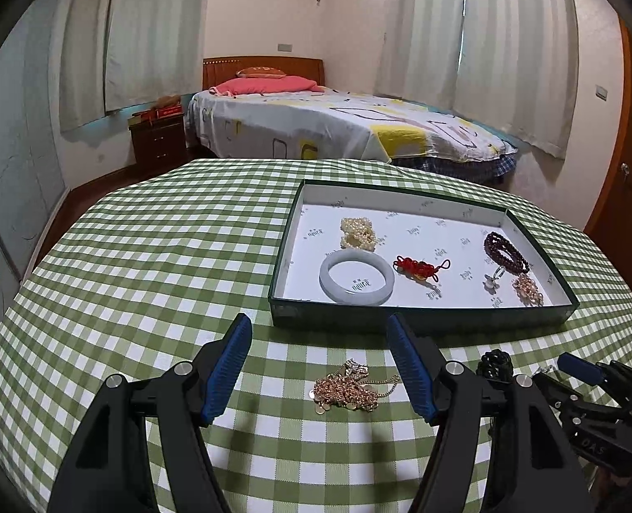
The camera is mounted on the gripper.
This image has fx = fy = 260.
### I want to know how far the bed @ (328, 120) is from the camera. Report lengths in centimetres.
It's 62.0 cm away.

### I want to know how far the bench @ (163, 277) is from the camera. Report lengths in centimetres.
It's 21.9 cm away.

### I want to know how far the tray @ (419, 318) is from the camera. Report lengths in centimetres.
It's 17.0 cm away.

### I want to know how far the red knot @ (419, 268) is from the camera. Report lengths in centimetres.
It's 23.1 cm away.

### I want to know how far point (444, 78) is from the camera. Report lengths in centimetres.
It's 131.2 cm away.

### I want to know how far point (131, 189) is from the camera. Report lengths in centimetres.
It's 37.8 cm away.

